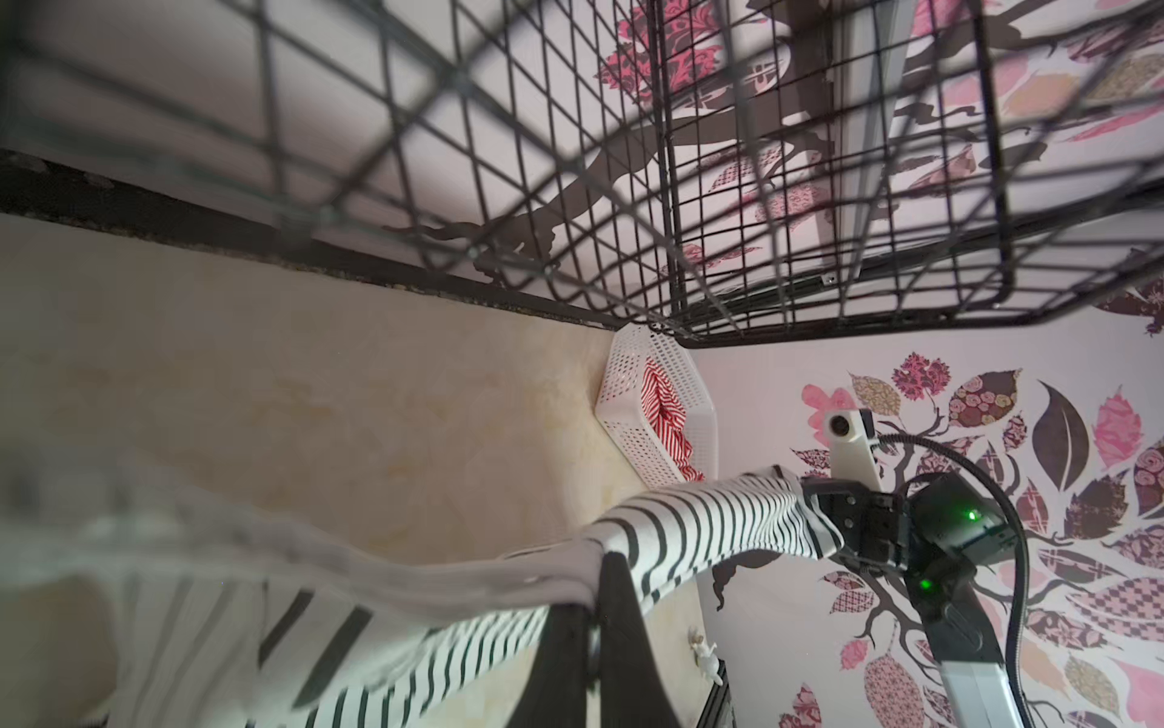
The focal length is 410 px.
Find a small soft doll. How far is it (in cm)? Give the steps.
Location: (705, 653)
Endpoints: (698, 632), (716, 684)
Size in pixels = sqrt((716 - 698)^2 + (684 - 632)^2) = 55 px
Physical size: about 11.8 cm
Distance from the camera = focal length * physical size / size in pixels = 410 * 11.8 / 55 = 88.0 cm
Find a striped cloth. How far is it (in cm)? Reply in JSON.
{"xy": [664, 411], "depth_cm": 80.9}
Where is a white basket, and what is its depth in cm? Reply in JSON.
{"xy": [640, 344], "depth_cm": 72.1}
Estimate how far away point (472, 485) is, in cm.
43.7
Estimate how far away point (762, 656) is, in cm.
88.1
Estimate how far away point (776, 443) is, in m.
0.882
